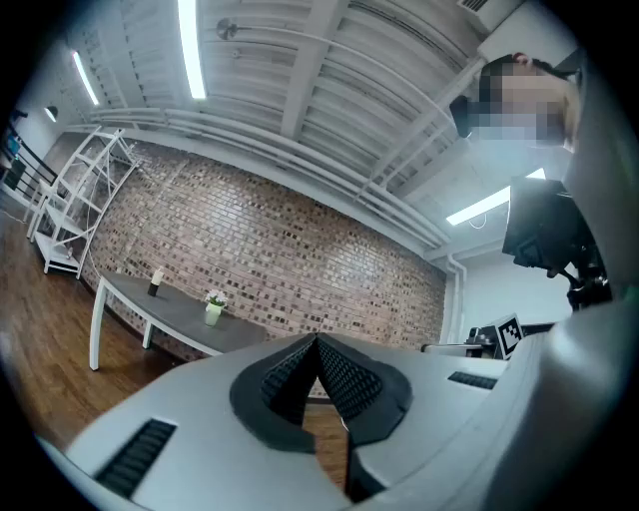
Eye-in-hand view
| the surface at (x=293, y=140) depth estimate | 5.0 ft |
| depth reading for the surface at (x=373, y=224) | 7.0 ft |
| lens-to-surface at (x=251, y=248) distance | 5.0 ft |
| the surface at (x=319, y=279) camera distance | 5.5 ft |
| the surface at (x=379, y=166) distance from lens | 5.1 ft |
| sensor-to-surface at (x=448, y=264) distance | 6.9 ft |
